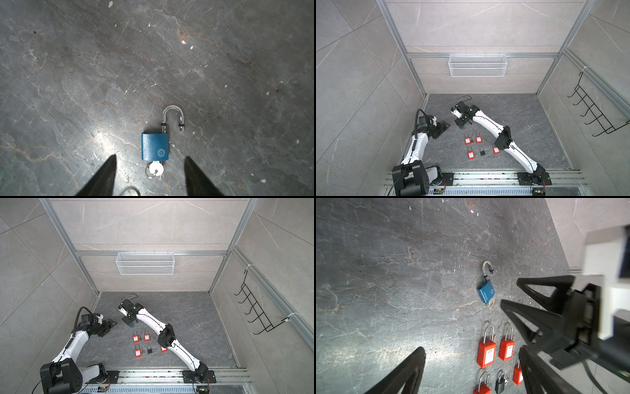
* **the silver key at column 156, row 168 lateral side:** Right.
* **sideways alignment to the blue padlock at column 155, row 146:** 8 mm right.
